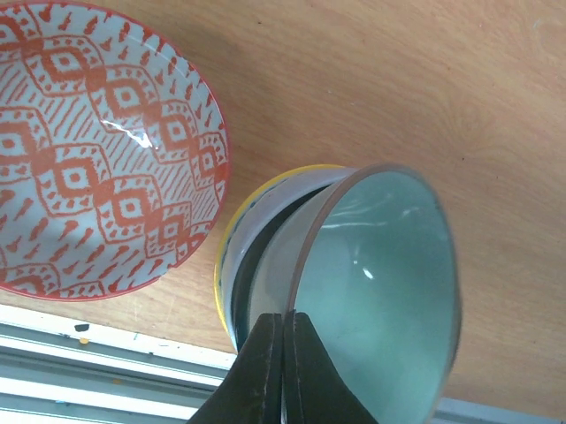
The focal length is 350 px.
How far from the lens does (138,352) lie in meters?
0.23

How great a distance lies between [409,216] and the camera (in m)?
0.17

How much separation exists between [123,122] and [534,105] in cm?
33.2

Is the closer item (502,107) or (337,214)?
(337,214)

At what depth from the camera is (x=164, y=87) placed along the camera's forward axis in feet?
0.55

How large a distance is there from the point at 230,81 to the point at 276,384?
0.20m

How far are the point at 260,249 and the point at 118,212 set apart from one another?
0.295ft

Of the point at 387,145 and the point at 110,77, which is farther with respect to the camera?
the point at 387,145

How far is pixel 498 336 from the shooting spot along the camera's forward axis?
31.5cm

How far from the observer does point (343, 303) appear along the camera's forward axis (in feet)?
0.56

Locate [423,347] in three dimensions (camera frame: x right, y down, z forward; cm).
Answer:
(6.6, 6.4, 16.0)

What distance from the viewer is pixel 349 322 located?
16.8cm

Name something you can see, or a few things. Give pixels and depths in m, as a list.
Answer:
- red bowl (97, 150): 0.179 m
- mint bowl (380, 265): 0.173 m

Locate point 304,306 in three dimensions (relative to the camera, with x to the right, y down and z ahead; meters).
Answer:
(0.011, 0.046, 0.164)

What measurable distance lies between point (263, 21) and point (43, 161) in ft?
0.51

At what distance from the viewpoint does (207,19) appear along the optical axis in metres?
0.21

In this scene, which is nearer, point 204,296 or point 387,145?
point 204,296

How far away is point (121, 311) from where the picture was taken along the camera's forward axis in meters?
0.21
